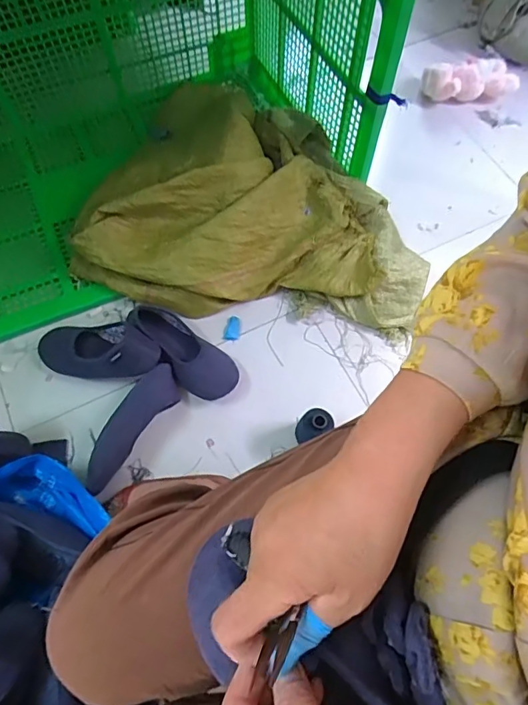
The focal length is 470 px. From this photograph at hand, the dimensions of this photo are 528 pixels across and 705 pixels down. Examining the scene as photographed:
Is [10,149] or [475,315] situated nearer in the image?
[475,315]

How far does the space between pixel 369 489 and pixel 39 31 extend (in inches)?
46.84

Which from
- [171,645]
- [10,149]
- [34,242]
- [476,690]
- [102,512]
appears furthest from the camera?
[10,149]

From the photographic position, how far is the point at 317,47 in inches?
37.55

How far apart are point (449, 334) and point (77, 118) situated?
3.914 ft

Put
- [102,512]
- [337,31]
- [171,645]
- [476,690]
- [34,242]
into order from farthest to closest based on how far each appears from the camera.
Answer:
1. [34,242]
2. [337,31]
3. [102,512]
4. [171,645]
5. [476,690]

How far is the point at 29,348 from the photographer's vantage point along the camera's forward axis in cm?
94.6

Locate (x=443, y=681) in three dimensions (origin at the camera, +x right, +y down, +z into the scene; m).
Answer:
(0.106, 0.194, 0.278)

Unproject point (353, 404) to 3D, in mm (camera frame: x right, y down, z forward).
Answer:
(168, 99, 888)

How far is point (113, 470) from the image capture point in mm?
788

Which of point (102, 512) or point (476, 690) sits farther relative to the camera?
point (102, 512)

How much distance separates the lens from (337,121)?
990 mm

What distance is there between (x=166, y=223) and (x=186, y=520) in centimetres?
70.1

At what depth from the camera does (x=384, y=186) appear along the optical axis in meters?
1.204

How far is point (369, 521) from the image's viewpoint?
0.246 meters

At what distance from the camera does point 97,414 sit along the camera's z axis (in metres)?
0.881

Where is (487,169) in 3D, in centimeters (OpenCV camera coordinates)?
(54.8, -44.9, 115.4)

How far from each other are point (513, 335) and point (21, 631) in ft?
2.401

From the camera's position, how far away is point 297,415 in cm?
88.1

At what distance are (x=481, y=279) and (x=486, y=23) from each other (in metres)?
1.312

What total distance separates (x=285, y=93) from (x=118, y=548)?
3.730 ft

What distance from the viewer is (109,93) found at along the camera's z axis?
116.7cm
